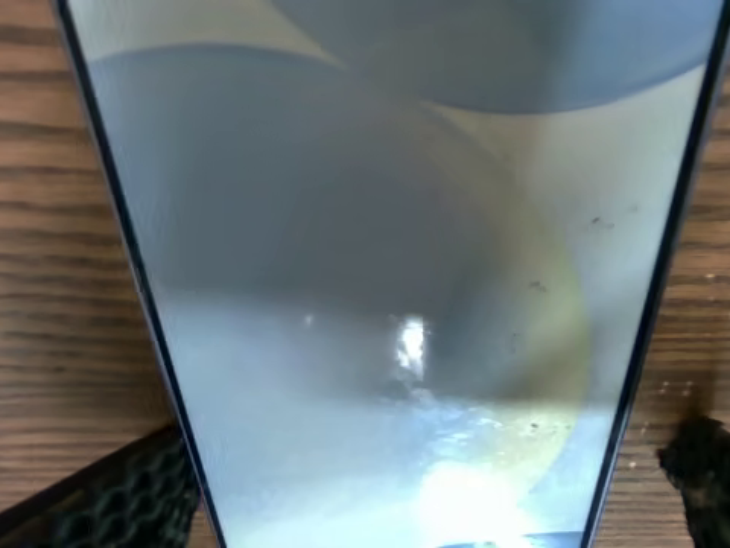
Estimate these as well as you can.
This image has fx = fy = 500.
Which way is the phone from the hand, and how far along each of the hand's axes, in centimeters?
left 0.2, up 5.6, back 0.5
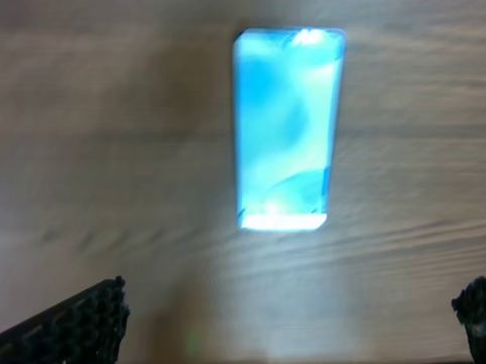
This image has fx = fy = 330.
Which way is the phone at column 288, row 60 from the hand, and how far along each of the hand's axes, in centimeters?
right 0.4, up 4.8, forward 17.2
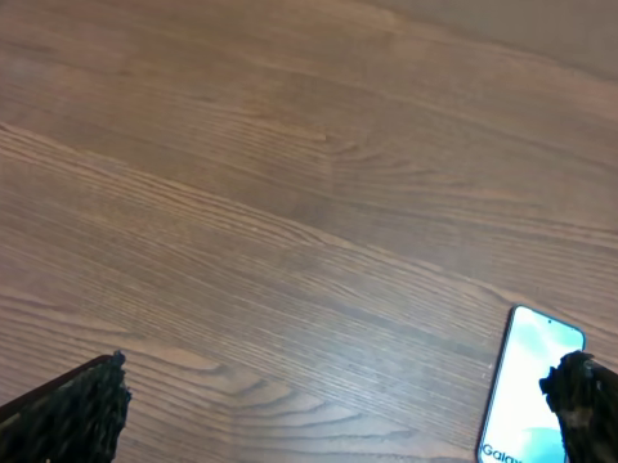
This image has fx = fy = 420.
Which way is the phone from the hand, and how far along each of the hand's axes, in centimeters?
right 17.9, down 26.4, forward 18.7
